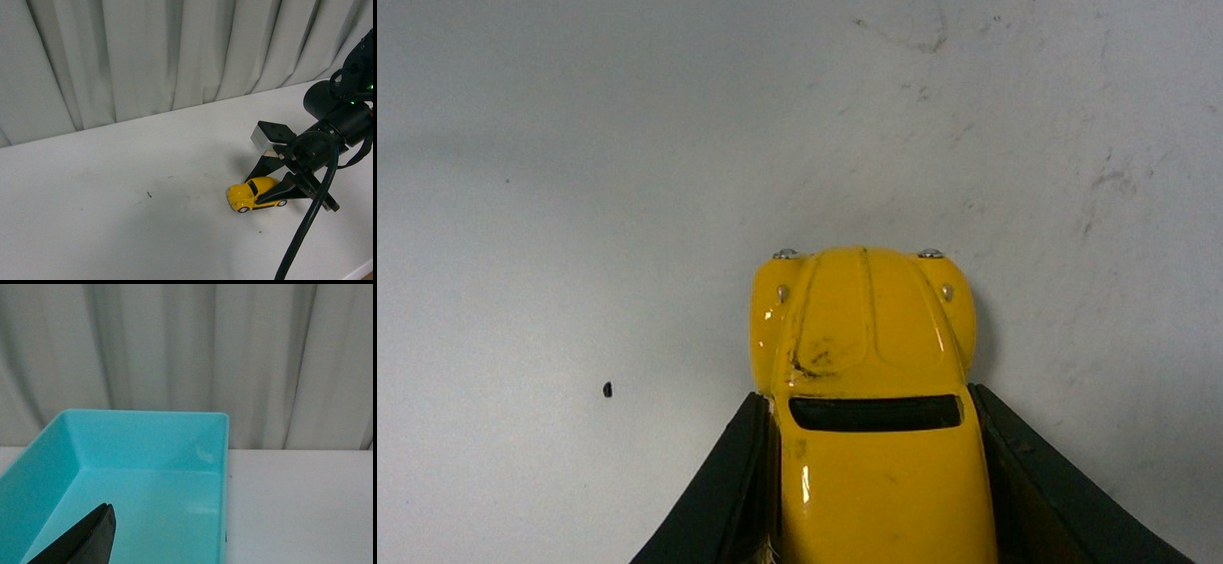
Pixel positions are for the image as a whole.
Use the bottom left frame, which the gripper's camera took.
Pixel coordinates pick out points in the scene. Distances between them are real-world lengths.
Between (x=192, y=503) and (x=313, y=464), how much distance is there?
0.212 metres

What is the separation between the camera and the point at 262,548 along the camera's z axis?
39.9 centimetres

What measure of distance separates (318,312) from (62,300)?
0.331m

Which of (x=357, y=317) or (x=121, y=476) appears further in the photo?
(x=121, y=476)

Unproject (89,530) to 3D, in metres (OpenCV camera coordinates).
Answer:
(-0.024, 0.027, 0.086)

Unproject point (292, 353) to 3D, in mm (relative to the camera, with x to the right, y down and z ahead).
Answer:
(152, -101, 484)

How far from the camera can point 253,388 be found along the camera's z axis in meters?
0.515

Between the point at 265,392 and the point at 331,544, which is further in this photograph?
the point at 265,392

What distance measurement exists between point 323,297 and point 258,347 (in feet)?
0.340

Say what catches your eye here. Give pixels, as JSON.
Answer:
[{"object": "smooth teal rectangular bin", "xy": [221, 482]}]

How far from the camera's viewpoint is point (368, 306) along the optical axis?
423 millimetres

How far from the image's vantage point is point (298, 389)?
19.77 inches

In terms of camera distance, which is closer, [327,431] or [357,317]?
[357,317]

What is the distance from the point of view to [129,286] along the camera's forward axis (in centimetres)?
44.7

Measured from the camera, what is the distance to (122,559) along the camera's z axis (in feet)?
1.297

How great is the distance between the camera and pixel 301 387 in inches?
19.64

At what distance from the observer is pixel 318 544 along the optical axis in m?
0.401

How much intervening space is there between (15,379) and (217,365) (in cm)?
30.5
